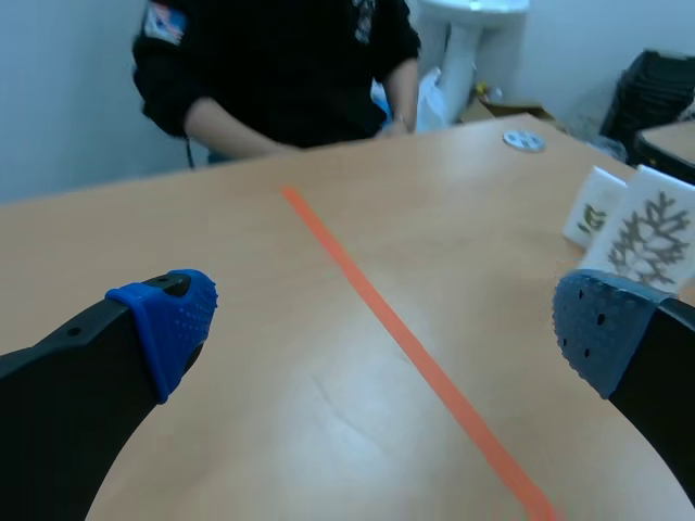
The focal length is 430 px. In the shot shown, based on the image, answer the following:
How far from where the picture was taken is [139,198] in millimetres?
544

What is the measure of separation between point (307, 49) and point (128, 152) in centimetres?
53.5

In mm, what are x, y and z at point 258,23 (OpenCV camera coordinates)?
(-155, -415, 712)

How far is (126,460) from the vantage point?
30.5 cm

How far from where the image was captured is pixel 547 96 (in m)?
2.23

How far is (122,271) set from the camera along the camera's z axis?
44.4cm

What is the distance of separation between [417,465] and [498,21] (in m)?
2.15

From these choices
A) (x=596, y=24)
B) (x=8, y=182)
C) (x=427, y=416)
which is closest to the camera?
(x=427, y=416)

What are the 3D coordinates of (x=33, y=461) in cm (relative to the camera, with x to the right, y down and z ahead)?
(-4.6, 2.8, 6.2)

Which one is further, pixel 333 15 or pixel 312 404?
pixel 333 15

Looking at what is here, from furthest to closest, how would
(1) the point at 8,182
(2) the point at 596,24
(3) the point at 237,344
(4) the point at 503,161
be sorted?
(2) the point at 596,24, (1) the point at 8,182, (4) the point at 503,161, (3) the point at 237,344

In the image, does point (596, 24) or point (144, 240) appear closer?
point (144, 240)

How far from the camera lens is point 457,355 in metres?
0.40

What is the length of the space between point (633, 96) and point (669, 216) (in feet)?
6.82

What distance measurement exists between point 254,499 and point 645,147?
2.956ft

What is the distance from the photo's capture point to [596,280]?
0.09 meters

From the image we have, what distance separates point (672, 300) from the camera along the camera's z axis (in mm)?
78

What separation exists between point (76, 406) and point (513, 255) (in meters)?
0.51

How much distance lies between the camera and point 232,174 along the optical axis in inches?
23.74

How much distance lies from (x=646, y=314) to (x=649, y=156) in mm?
913

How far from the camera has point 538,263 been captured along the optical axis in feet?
1.69

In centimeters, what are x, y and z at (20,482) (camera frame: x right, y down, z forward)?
(-4.7, 3.0, 6.0)
